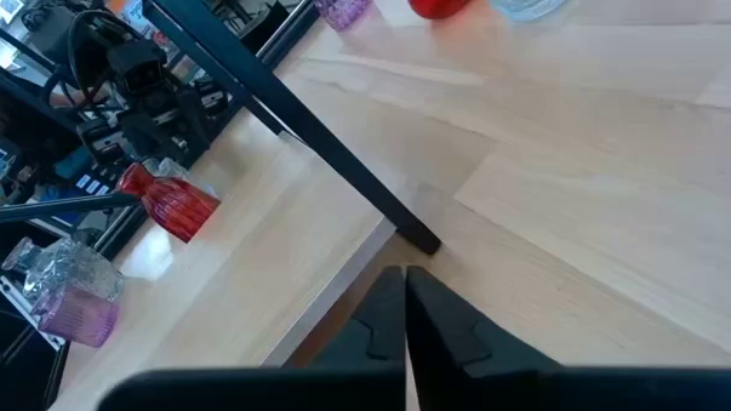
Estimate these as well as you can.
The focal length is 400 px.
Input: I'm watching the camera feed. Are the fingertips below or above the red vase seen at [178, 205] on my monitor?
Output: Below.
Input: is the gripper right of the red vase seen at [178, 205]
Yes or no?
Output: yes
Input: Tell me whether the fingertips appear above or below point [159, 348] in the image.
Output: Above.
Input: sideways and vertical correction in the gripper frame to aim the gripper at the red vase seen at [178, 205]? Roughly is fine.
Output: Left: 20 cm / down: 7 cm.
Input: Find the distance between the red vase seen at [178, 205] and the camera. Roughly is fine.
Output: 40 cm.
